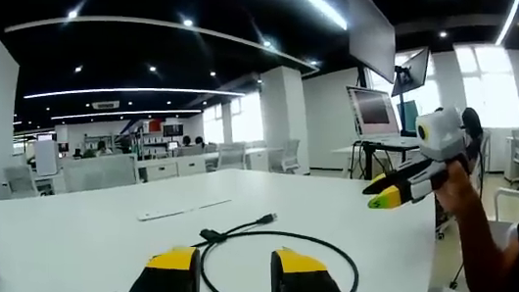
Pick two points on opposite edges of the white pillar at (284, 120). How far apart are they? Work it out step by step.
Real size ≈ 112.4 cm
Opposite edges: (263, 123), (306, 119)
Size in pixels = √((306 − 263)² + (123 − 119)²) = 43 px
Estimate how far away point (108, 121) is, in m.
6.520
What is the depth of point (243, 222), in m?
0.479
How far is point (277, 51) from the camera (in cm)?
410.5
